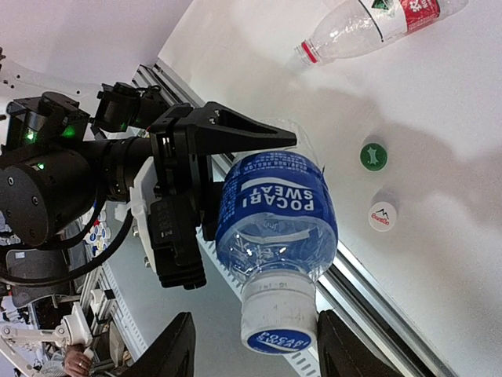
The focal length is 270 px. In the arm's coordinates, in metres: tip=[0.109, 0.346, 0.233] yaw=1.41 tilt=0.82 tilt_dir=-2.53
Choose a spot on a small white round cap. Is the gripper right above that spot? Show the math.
Small white round cap: at (279, 312)
Spot straight below the gripper: (255, 325)
Gap right in the picture ≈ 0.013 m
Gap up in the picture ≈ 0.009 m
Picture right, in the arm's axes = (cos(yaw), sin(yaw)) = (cos(1.41), sin(1.41)) = (0.160, 0.987)
Picture up, in the arm's axes = (-sin(yaw), cos(yaw)) = (-0.987, 0.160)
Move = gap right * picture right + gap up * picture up = 0.013 * (0.160, 0.987) + 0.009 * (-0.987, 0.160) = (-0.007, 0.014) m
Target = tip + move = (0.109, 0.346) + (-0.007, 0.014) = (0.102, 0.360) m
Distance to move = sqrt((-0.007)^2 + 0.014^2) = 0.016 m
Lined up (within 0.02 m)? 0.016 < 0.02, so yes
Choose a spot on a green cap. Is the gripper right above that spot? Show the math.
Green cap: at (373, 153)
Spot straight below the gripper: (255, 325)
Gap right in the picture ≈ 0.007 m
Gap up in the picture ≈ 0.107 m
Picture right, in the arm's axes = (cos(yaw), sin(yaw)) = (cos(1.41), sin(1.41)) = (0.160, 0.987)
Picture up, in the arm's axes = (-sin(yaw), cos(yaw)) = (-0.987, 0.160)
Move = gap right * picture right + gap up * picture up = 0.007 * (0.160, 0.987) + 0.107 * (-0.987, 0.160) = (-0.104, 0.024) m
Target = tip + move = (0.109, 0.346) + (-0.104, 0.024) = (0.005, 0.370) m
Distance to move = sqrt((-0.104)^2 + 0.024^2) = 0.107 m
Lined up (within 0.02 m)? 0.107 >= 0.02, so no
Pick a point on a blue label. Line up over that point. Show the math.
Blue label: at (274, 342)
Spot straight below the gripper: (255, 325)
Gap right in the picture ≈ 0.011 m
Gap up in the picture ≈ -0.003 m
Picture right, in the arm's axes = (cos(yaw), sin(yaw)) = (cos(1.41), sin(1.41)) = (0.160, 0.987)
Picture up, in the arm's axes = (-sin(yaw), cos(yaw)) = (-0.987, 0.160)
Move = gap right * picture right + gap up * picture up = 0.011 * (0.160, 0.987) + (-0.003) * (-0.987, 0.160) = (0.005, 0.010) m
Target = tip + move = (0.109, 0.346) + (0.005, 0.010) = (0.114, 0.356) m
Distance to move = sqrt(0.005^2 + 0.010^2) = 0.011 m
Already lined up (within 0.02 m)? 0.011 < 0.02, so yes
